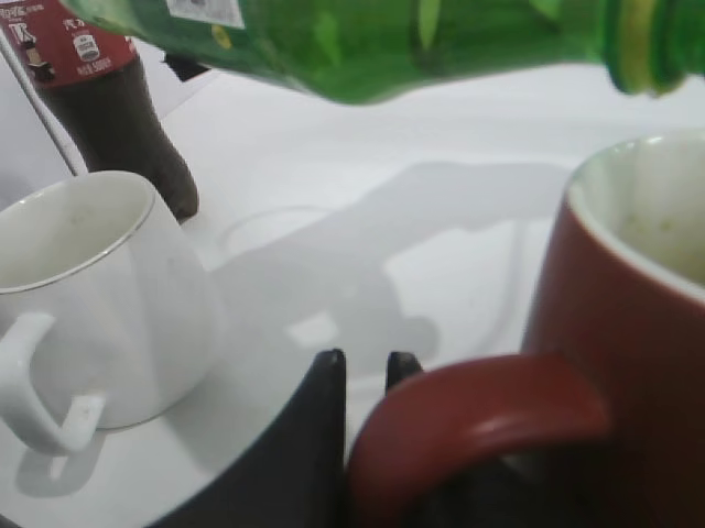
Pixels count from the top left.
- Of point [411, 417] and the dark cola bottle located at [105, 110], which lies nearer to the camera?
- point [411, 417]
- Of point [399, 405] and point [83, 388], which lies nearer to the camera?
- point [399, 405]
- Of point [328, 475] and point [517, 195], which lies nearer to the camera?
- point [328, 475]
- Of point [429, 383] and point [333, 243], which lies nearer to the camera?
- point [429, 383]
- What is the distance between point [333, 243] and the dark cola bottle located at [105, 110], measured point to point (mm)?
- 150 millimeters
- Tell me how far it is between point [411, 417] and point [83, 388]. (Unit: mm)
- 198 millimeters
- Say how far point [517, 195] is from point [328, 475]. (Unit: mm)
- 285 millimeters
